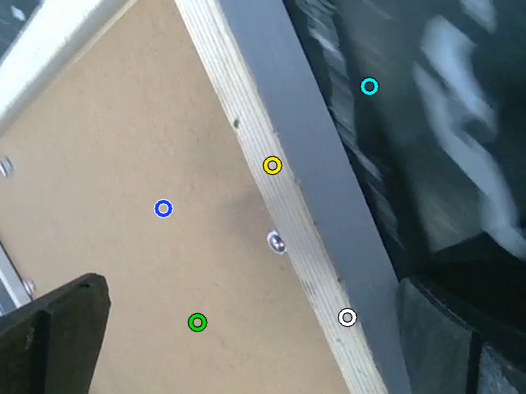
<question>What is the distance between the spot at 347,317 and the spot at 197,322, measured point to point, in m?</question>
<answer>0.106</answer>
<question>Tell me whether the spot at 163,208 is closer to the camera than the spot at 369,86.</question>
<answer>Nope</answer>
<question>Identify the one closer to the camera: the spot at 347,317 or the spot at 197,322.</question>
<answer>spot at 347,317</answer>
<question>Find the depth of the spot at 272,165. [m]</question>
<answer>0.139</answer>
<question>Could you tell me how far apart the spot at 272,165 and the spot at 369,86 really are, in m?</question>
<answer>0.031</answer>
